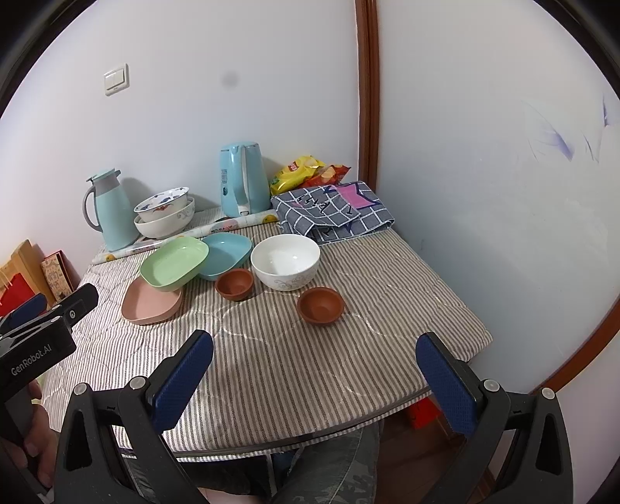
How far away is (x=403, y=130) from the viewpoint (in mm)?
588

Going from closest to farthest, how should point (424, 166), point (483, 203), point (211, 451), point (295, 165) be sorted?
1. point (211, 451)
2. point (483, 203)
3. point (424, 166)
4. point (295, 165)

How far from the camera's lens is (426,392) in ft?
0.94

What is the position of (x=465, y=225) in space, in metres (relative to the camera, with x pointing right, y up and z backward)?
(0.352, 0.090, -0.472)

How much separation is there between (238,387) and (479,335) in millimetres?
395

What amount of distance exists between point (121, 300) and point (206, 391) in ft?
1.06

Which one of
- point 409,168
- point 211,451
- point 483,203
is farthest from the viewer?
point 409,168

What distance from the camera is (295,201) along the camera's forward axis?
58.8 cm

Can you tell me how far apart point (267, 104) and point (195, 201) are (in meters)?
0.39

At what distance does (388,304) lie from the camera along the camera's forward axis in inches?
15.50

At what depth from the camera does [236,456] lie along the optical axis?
0.773 feet

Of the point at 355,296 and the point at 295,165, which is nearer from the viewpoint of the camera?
the point at 355,296

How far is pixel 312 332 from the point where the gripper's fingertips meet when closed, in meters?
0.24

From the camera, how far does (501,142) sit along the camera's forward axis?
0.30 meters

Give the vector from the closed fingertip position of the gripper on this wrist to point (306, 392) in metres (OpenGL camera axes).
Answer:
(-0.013, -0.132, -0.152)

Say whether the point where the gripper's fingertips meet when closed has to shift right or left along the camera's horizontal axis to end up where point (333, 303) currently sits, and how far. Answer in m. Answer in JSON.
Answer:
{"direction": "right", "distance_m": 0.029}

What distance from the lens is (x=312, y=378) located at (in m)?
0.30

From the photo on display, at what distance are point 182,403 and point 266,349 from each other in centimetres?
27.1

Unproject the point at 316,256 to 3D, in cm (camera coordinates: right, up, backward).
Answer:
(0.2, 1.3, -42.0)

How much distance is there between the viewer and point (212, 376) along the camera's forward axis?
29.1 cm

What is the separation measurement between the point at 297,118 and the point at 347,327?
650 mm

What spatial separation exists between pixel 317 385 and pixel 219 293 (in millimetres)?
221

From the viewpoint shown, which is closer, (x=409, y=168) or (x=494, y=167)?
(x=494, y=167)

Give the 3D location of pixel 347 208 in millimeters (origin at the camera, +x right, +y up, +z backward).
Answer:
(81, 140, -588)

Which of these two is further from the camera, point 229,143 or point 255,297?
point 229,143

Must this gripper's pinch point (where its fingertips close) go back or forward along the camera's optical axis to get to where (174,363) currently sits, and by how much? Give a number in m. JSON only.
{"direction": "back", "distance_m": 0.053}

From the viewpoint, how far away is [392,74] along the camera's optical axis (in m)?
0.52
